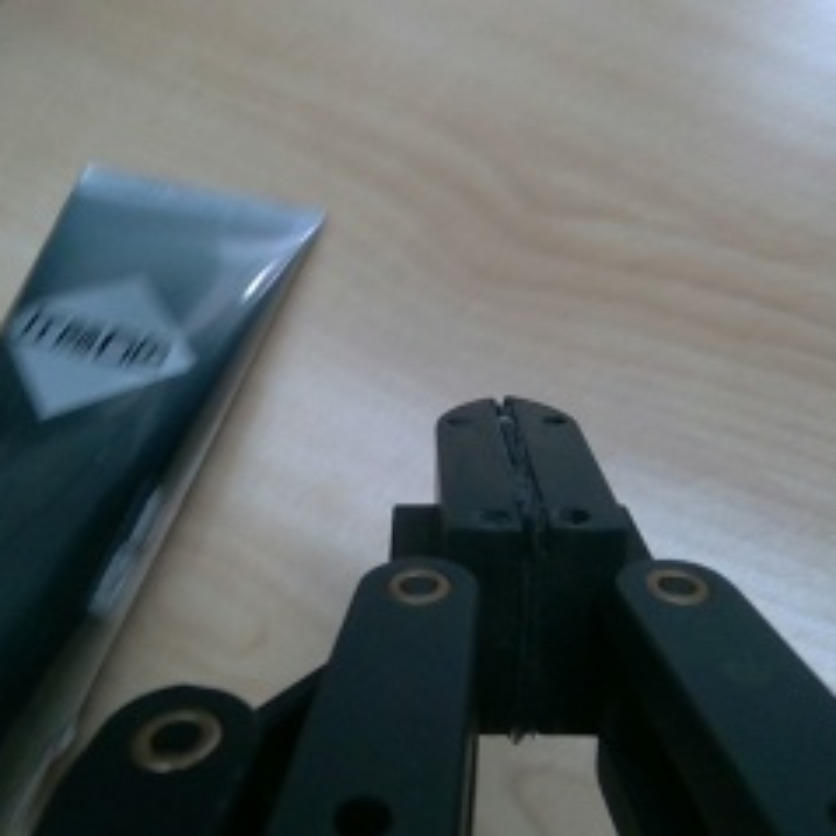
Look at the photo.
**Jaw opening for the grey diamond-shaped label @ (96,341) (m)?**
Approximately 0.030 metres.

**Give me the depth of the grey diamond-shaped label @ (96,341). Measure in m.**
Approximately 0.155 metres.

